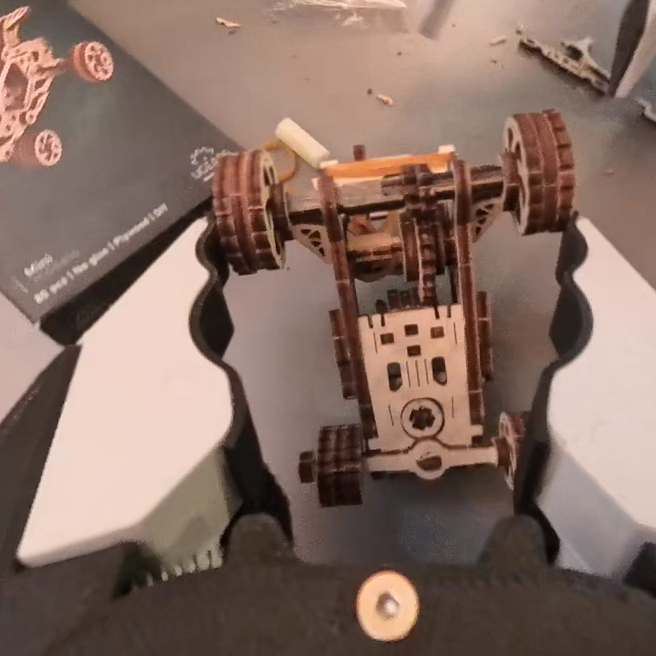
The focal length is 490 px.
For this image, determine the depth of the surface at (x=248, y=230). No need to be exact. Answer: 12 cm.
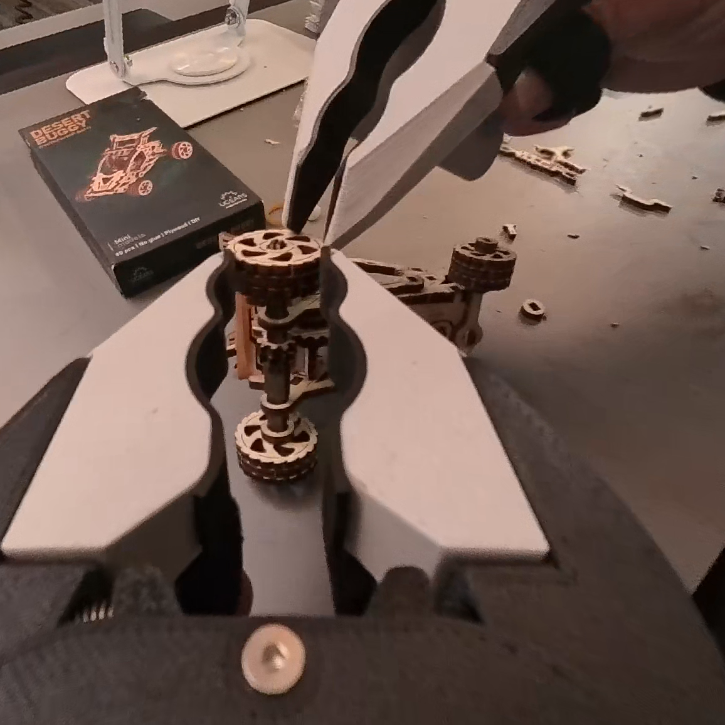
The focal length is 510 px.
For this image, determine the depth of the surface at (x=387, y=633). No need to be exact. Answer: 6 cm.
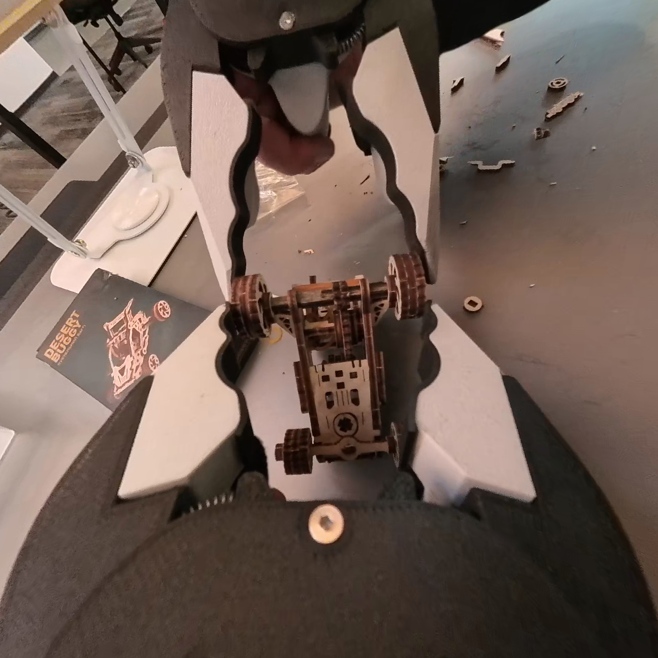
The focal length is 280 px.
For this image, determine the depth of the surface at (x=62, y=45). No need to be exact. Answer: 24 cm.
